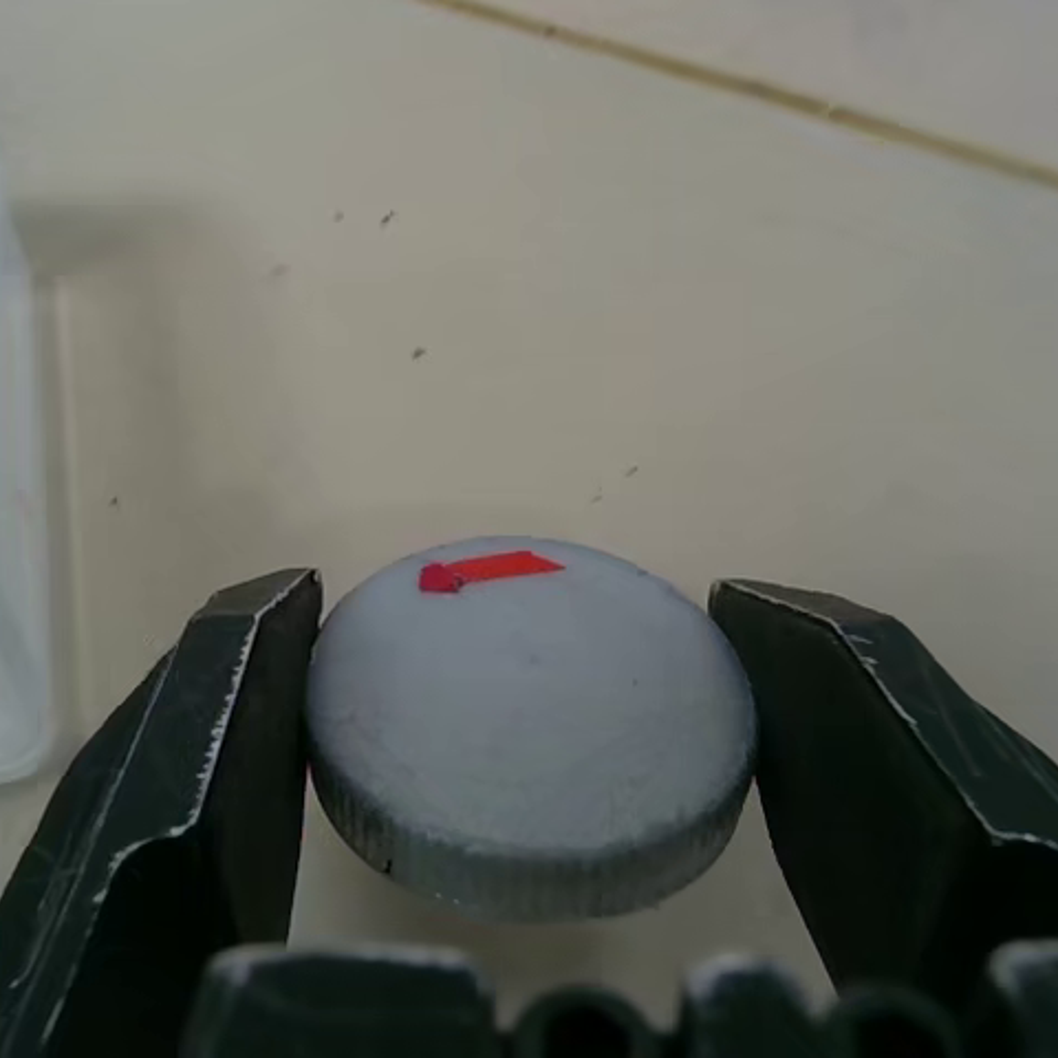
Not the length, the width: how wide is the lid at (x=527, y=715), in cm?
4 centimeters
